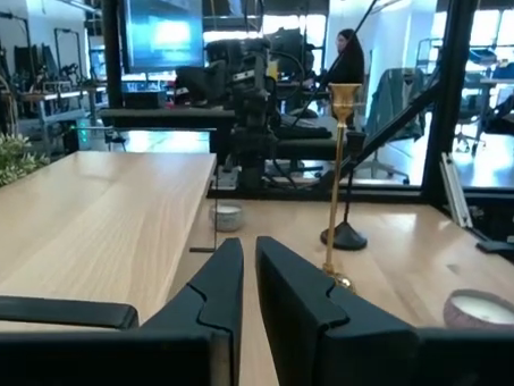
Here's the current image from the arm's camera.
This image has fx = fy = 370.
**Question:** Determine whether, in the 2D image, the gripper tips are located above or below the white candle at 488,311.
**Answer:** Above.

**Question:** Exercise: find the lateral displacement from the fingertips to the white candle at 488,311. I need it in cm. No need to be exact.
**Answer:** 26cm right.

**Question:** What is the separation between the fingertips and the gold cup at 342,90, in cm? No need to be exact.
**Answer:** 32cm.

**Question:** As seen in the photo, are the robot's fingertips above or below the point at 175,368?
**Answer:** Above.

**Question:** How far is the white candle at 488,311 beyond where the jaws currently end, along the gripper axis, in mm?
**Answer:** 197mm.

